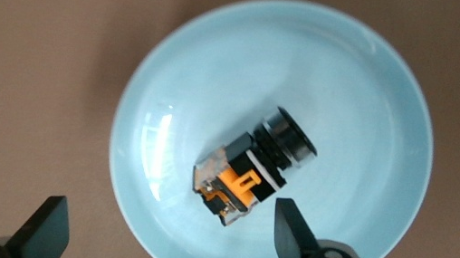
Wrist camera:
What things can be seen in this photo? A small black and orange switch-like part lies on a light blue plate on a brown surface, with dark gripper fingers at the bottom edge.
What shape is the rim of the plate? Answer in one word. Round
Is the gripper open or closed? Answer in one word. Open
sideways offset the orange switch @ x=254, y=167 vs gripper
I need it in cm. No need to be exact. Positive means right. 4
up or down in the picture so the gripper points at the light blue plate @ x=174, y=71 up
